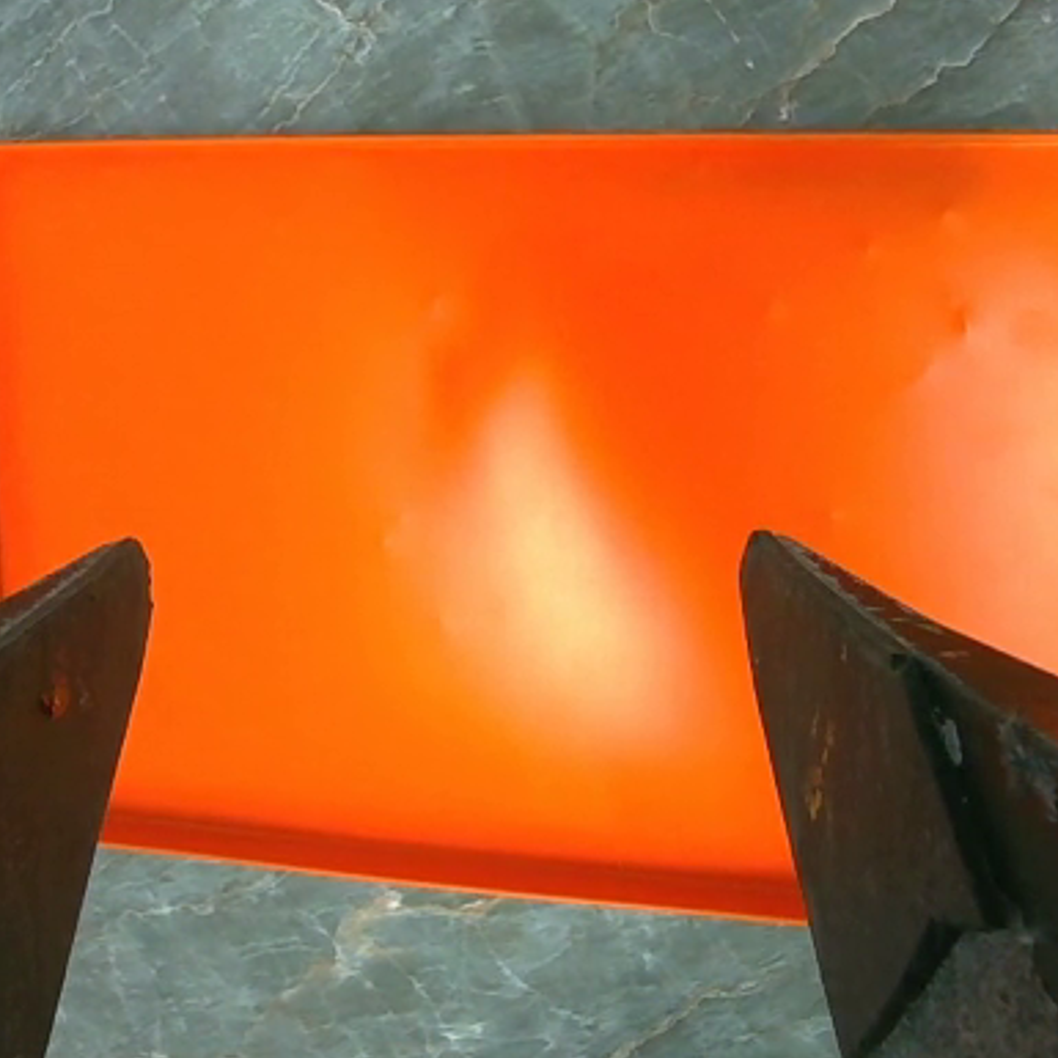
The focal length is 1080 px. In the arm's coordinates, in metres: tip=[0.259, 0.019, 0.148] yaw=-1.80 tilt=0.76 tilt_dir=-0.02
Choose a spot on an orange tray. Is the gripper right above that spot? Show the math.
Orange tray: at (443, 413)
Spot straight below the gripper: (554, 422)
Gap right in the image ≈ -0.029 m
Gap up in the image ≈ 0.002 m
Image right, in the arm's axes = (cos(yaw), sin(yaw)) = (cos(-1.80), sin(-1.80)) = (-0.227, -0.974)
Image up, in the arm's axes = (-sin(yaw), cos(yaw)) = (0.974, -0.227)
Move = gap right × image right + gap up × image up = -0.029 × (-0.227, -0.974) + 0.002 × (0.974, -0.227) = (0.009, 0.028) m
New position = tip + move = (0.259, 0.019) + (0.009, 0.028) = (0.268, 0.047) m
Length of the move = √(0.009² + 0.028²) = 0.029 m
Lined up (within 0.02 m)? 0.029 ≥ 0.02, so no
